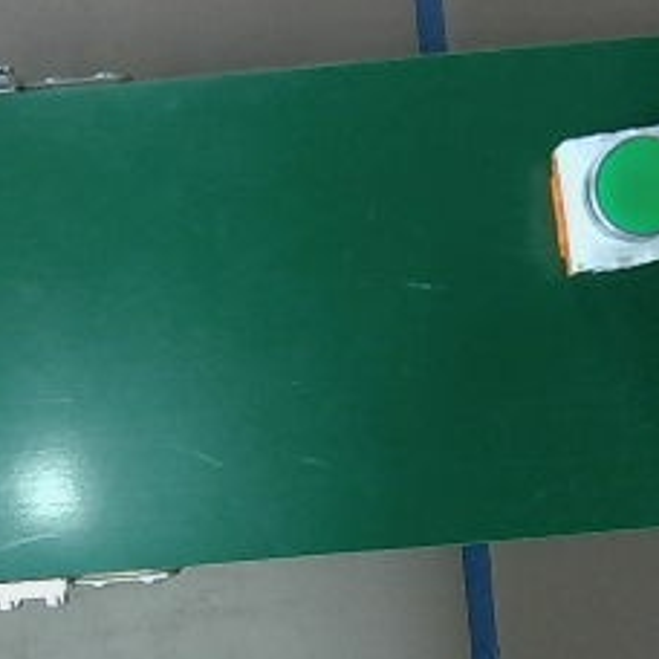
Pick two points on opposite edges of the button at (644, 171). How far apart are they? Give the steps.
Real size: about 2.7 cm
Endpoints: (644, 134), (644, 235)
Apparent size = 235 - 134 = 101 px
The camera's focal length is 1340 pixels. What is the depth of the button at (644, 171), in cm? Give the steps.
Depth = focal length * real size / apparent size = 1340 * 2.7 / 101 = 35.8 cm
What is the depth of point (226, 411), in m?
0.416
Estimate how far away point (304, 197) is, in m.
0.410
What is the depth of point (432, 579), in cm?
48.8
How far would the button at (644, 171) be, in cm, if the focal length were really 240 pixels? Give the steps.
Depth = focal length * real size / apparent size = 240 * 2.7 / 101 = 6.4 cm
